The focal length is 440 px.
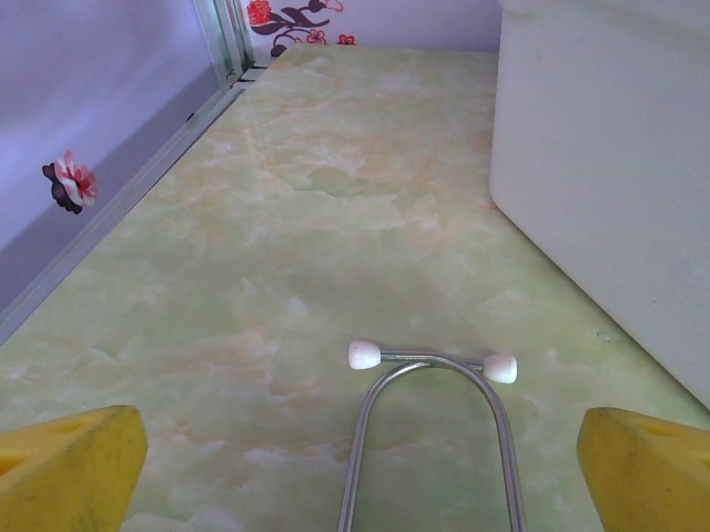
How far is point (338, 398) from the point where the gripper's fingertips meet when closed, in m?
0.09

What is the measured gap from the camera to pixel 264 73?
1.300 feet

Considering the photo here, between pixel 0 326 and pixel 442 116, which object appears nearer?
pixel 0 326

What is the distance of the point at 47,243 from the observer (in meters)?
0.30

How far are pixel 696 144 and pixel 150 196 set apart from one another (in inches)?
11.03

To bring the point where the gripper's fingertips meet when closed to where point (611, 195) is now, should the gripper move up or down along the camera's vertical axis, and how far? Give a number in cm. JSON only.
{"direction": "up", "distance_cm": 5.6}

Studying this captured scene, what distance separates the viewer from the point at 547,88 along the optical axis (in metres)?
0.17

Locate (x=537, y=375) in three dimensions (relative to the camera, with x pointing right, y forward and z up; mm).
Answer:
(75, 177, -45)

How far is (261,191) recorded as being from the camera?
277 mm

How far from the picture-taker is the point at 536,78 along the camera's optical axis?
0.17 meters

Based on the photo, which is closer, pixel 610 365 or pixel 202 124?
pixel 610 365

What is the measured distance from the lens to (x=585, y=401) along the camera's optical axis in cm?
16.8

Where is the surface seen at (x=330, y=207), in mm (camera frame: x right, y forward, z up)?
(-15, 260, 35)

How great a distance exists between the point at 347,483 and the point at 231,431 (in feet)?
0.17

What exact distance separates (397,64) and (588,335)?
297 millimetres

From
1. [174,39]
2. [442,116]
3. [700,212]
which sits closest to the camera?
[700,212]

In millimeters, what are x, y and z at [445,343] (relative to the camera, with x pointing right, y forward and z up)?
(40, 191, -34)

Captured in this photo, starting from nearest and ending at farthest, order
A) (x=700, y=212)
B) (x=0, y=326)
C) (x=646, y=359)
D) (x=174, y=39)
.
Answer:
(x=700, y=212), (x=646, y=359), (x=0, y=326), (x=174, y=39)

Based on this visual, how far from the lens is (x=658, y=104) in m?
0.13

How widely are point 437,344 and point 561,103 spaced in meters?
0.11

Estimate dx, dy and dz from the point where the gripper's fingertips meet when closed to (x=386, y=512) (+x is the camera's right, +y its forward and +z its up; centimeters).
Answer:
(1.0, 5.3, -5.5)

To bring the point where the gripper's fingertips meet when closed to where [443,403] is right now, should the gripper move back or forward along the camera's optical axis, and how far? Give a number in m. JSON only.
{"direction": "forward", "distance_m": 0.077}

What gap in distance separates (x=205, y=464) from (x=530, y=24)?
8.18 inches

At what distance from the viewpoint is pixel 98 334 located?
209mm

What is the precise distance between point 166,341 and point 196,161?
0.15 meters

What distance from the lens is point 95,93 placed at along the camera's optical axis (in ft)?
1.07

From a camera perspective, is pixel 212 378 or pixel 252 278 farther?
pixel 252 278
